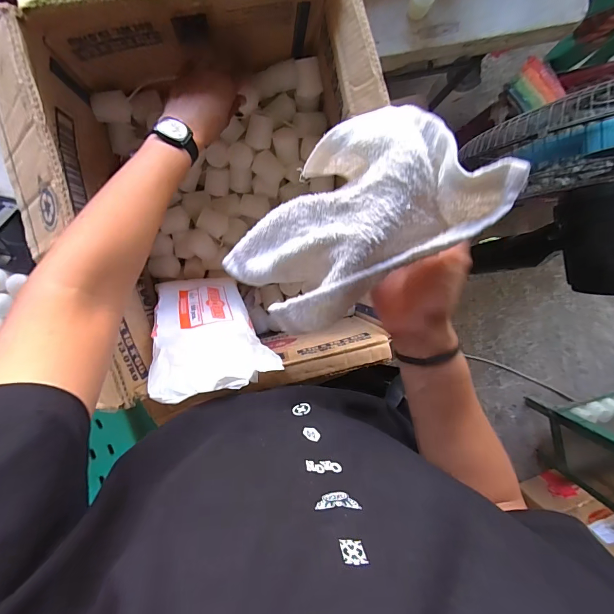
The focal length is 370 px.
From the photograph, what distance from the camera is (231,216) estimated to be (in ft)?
1.98

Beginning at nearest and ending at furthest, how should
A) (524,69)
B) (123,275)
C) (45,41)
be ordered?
(123,275) < (45,41) < (524,69)

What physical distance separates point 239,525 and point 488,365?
1.62m

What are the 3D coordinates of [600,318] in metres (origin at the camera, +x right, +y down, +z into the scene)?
(1.198, 0.047, 1.505)

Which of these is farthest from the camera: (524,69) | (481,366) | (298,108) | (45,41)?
(481,366)

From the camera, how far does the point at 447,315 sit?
31.1 centimetres

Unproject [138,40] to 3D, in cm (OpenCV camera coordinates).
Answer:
(-19.9, -31.4, 43.4)

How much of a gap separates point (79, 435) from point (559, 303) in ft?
6.03

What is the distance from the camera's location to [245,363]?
17.04 inches

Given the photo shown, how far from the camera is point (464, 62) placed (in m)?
1.06

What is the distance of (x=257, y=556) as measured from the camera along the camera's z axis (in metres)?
0.19

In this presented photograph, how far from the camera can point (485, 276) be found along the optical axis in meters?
1.63

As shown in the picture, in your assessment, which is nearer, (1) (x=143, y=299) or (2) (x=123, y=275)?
(2) (x=123, y=275)

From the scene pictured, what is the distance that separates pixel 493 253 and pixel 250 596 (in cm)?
78.7

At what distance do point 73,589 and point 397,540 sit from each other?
0.546 feet

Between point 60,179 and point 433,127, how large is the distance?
1.149ft

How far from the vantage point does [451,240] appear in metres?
0.26

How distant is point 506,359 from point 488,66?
1.20 m

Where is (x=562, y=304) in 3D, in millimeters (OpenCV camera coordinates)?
(1115, -12, 1606)

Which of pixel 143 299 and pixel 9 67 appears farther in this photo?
pixel 143 299

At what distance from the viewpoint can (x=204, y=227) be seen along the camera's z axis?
1.932 ft

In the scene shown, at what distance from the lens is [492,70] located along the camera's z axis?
1.43 m
